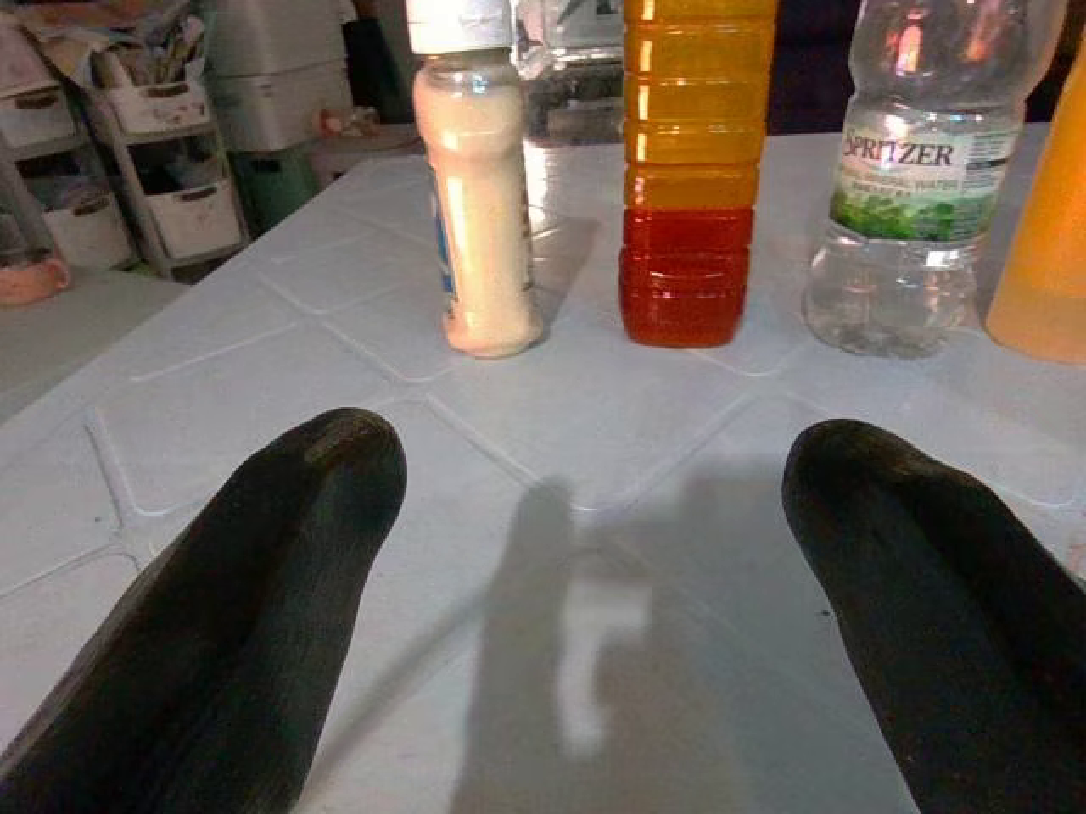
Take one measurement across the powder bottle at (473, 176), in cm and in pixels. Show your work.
True size ≈ 3.6 cm
Endpoints: (432, 180), (526, 173)
Apparent size = sqrt((526 - 432)^2 + (180 - 173)^2) = 94 px
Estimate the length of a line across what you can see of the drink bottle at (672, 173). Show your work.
True size ≈ 5.2 cm
Endpoints: (624, 172), (758, 175)
Apparent size = sqrt((758 - 624)^2 + (175 - 172)^2) = 134 px
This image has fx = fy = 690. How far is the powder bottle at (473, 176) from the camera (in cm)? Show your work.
Distance = focal length * true size / apparent size = 690 * 3.6 / 94 = 26.4 cm
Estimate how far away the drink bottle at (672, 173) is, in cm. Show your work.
Distance = focal length * true size / apparent size = 690 * 5.2 / 134 = 26.8 cm
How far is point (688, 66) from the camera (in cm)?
24.4
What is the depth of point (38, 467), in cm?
24.8
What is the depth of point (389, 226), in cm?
50.6
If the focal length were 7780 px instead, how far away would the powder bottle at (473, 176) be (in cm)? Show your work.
Distance = focal length * true size / apparent size = 7780 * 3.6 / 94 = 298.0 cm
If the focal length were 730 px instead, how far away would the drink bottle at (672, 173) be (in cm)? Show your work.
Distance = focal length * true size / apparent size = 730 * 5.2 / 134 = 28.3 cm
